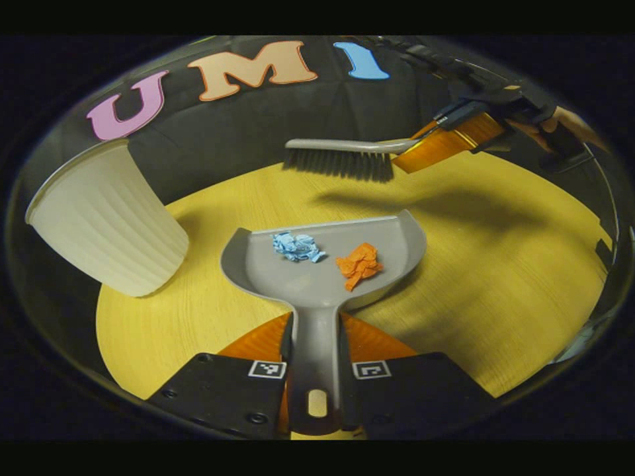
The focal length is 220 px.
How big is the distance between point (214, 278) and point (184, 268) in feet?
0.226

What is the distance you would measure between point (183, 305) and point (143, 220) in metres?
0.117

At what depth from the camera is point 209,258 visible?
0.244 metres

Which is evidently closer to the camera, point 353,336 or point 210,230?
point 353,336

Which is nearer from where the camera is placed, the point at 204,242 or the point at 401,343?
the point at 401,343

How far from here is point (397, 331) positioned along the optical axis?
14.0cm

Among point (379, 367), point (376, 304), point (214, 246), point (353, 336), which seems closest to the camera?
point (379, 367)

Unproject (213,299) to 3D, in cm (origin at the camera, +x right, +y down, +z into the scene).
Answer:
(-10.8, 7.2, 19.3)

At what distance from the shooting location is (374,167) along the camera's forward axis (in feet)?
0.654

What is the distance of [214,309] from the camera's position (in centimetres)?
18.2

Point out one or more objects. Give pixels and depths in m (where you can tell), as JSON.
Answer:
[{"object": "grey dustpan", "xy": [321, 271], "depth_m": 0.190}, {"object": "orange scrap", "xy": [359, 262], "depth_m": 0.177}, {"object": "crumpled blue scrap", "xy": [296, 246], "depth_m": 0.205}, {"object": "white ribbed garbage bin", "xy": [106, 221]}, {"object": "yellow tabletop", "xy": [493, 277]}, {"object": "broom", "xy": [340, 155], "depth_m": 0.208}]

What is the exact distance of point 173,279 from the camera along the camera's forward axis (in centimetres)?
22.9

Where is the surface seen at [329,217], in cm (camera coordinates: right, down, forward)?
(1.5, -3.0, 26.7)

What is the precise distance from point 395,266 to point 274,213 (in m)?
0.187

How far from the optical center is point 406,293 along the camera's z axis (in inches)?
6.47

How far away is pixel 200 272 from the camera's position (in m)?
0.228

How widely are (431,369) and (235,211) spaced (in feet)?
1.106

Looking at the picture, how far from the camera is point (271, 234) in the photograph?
24.0cm
